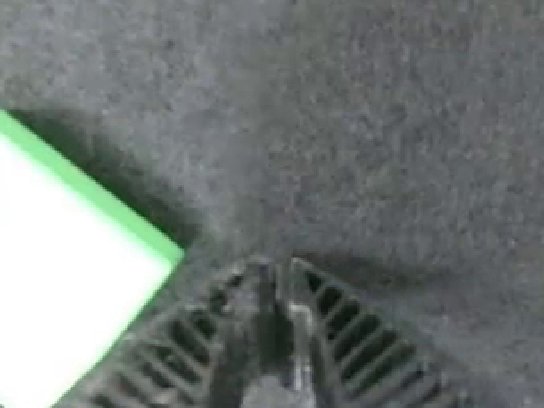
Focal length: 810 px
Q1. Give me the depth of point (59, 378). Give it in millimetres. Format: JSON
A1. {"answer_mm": 124}

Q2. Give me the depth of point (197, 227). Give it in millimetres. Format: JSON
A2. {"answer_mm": 125}

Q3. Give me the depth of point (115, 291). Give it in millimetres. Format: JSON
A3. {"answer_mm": 120}

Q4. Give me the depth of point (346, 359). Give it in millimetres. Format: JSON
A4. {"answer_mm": 102}

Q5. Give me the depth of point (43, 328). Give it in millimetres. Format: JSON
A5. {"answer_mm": 122}

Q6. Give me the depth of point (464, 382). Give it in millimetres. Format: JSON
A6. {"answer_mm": 95}

